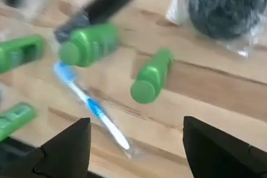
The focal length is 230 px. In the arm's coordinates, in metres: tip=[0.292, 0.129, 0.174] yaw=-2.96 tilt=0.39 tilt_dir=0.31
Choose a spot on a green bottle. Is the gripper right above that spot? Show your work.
Green bottle: at (151, 77)
Where the gripper would land: (188, 41)
Offset right in the image ~ -0.020 m
Offset up in the image ~ -0.015 m
Image right, in the arm's axes = (cos(yaw), sin(yaw)) = (cos(-2.96), sin(-2.96)) = (-0.984, -0.181)
Image up, in the arm's axes = (-sin(yaw), cos(yaw)) = (0.181, -0.984)
Move = offset right * image right + offset up * image up = -0.020 * (-0.984, -0.181) + (-0.015) * (0.181, -0.984) = (0.017, 0.018) m
Goal = tip + move = (0.292, 0.129) + (0.017, 0.018) = (0.309, 0.147) m
Distance to move = sqrt(0.017**2 + 0.018**2) = 0.025 m
Lined up (within 0.02 m)? 0.025 >= 0.02, so no
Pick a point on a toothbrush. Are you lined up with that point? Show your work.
Toothbrush: at (93, 107)
Where the gripper would land: (188, 41)
Offset right in the image ~ -0.119 m
Offset up in the image ~ -0.102 m
Image right, in the arm's axes = (cos(yaw), sin(yaw)) = (cos(-2.96), sin(-2.96)) = (-0.984, -0.181)
Image up, in the arm's axes = (-sin(yaw), cos(yaw)) = (0.181, -0.984)
Move = offset right * image right + offset up * image up = -0.119 * (-0.984, -0.181) + (-0.102) * (0.181, -0.984) = (0.099, 0.122) m
Goal = tip + move = (0.292, 0.129) + (0.099, 0.122) = (0.391, 0.251) m
Distance to move = sqrt(0.099**2 + 0.122**2) = 0.157 m
Lined up (within 0.02 m)? 0.157 >= 0.02, so no
